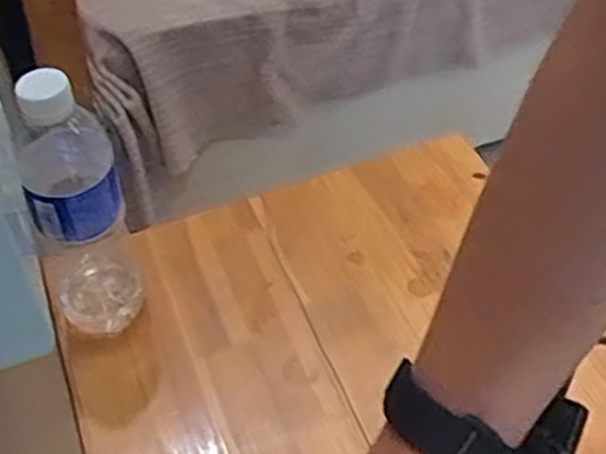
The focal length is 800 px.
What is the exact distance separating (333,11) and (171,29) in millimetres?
229

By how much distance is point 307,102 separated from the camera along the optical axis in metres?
1.206

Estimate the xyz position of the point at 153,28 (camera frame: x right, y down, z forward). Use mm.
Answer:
(-196, -261, 1028)

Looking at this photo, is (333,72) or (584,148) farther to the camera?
(333,72)

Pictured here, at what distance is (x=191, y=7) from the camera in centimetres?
105.6

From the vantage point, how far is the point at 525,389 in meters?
0.353

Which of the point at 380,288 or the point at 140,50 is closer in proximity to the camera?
the point at 380,288

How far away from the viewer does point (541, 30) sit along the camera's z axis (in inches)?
50.89

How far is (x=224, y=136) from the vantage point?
1.192 meters

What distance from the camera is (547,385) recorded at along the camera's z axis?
35.2cm

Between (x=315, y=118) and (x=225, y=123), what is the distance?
156mm

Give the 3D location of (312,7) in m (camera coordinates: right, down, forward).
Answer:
(0.013, -0.302, 1.091)

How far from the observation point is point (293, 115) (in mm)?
1219

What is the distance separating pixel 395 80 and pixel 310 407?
2.519 ft

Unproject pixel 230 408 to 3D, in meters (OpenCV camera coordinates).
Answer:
(-0.053, 0.132, 0.585)

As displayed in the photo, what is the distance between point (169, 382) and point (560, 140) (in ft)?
1.220

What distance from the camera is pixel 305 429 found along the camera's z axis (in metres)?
0.576

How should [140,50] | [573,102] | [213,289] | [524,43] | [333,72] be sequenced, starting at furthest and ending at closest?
[524,43] > [333,72] > [140,50] > [213,289] > [573,102]

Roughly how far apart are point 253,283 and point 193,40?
50.3cm

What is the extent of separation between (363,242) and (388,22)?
54.4 cm

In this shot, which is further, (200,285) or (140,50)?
(140,50)

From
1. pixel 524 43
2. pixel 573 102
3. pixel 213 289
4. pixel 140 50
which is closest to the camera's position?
pixel 573 102

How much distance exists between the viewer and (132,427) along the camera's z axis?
57.2 cm
